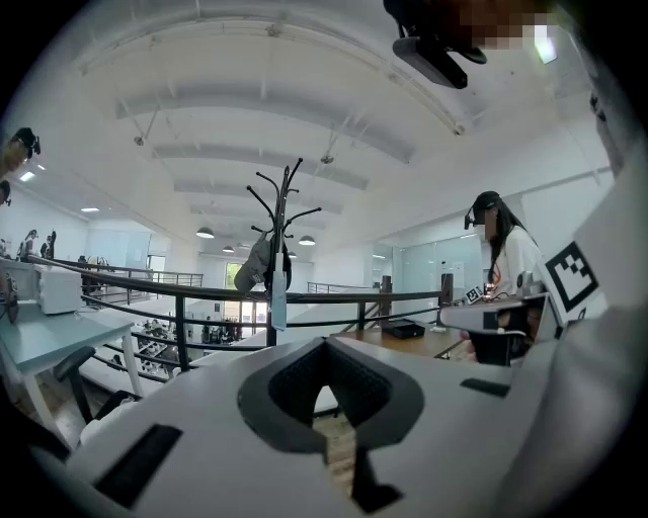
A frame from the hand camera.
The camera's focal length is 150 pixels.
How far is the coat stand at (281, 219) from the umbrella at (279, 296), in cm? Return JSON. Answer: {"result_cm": 40}
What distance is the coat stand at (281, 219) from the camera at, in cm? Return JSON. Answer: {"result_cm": 78}
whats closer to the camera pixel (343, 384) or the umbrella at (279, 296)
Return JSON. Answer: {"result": "pixel (343, 384)"}
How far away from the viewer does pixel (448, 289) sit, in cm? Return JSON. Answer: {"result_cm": 219}
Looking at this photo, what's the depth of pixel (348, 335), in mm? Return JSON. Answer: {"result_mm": 1167}
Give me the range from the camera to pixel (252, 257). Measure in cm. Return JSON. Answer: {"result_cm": 70}
